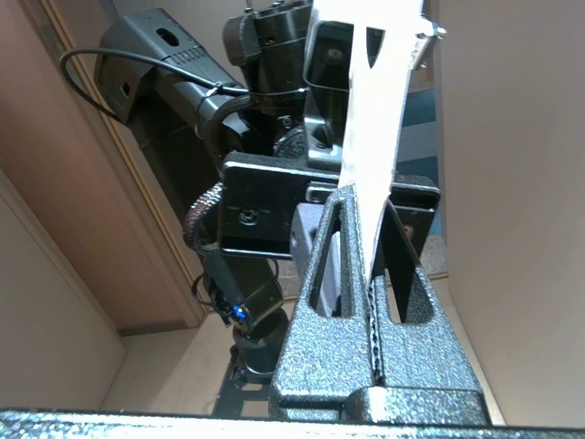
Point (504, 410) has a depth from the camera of 3.2 feet.
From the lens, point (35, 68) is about 3.5 feet away.
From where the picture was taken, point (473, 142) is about 2.7 feet away.
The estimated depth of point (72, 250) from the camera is 4.5 feet.
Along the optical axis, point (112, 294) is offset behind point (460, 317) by 0.6 feet.
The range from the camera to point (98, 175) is 4.0 feet.
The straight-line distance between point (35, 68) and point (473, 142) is 3.7 feet.
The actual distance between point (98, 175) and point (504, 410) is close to 4.3 feet.
